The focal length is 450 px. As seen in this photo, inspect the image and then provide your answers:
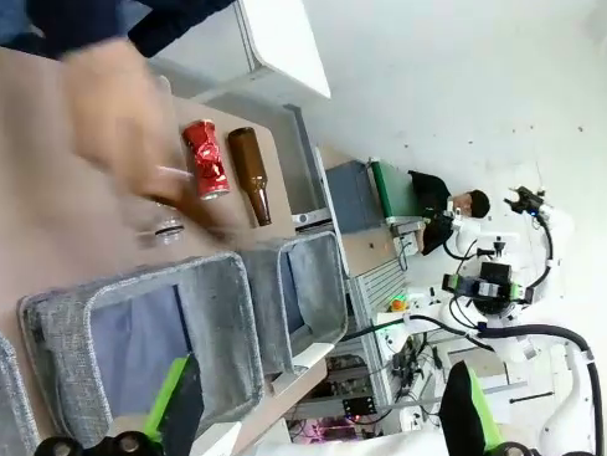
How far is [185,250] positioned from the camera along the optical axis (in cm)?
67.4

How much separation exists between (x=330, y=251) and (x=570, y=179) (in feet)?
10.215

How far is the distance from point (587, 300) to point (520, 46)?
2.167 meters

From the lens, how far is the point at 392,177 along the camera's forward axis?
7.823 ft

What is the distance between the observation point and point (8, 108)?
43.1cm

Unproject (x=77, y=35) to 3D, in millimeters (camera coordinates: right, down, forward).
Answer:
(-205, -181, 352)

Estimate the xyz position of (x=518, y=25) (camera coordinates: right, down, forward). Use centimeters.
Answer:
(168.2, -161.7, 302.5)

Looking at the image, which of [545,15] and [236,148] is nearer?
[236,148]

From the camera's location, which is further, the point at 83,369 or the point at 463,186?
the point at 463,186

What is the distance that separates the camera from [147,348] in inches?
21.39

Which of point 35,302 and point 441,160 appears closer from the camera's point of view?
point 35,302

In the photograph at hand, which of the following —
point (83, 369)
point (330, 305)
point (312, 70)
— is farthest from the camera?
point (312, 70)

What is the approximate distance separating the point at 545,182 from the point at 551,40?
1205 mm

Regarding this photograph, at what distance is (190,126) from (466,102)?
3224 mm

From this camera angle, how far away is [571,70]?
10.160 feet

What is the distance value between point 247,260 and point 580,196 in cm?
339.8

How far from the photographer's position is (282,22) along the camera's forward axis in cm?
149.1

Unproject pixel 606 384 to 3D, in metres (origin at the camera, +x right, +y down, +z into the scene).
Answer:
(2.706, 1.326, 3.183)

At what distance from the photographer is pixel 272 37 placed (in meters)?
1.351

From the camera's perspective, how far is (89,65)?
354 mm

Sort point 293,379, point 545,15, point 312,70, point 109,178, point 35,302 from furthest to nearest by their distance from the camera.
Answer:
1. point 545,15
2. point 312,70
3. point 293,379
4. point 109,178
5. point 35,302

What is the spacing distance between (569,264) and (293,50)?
296.5cm

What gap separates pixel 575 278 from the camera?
10.657 ft
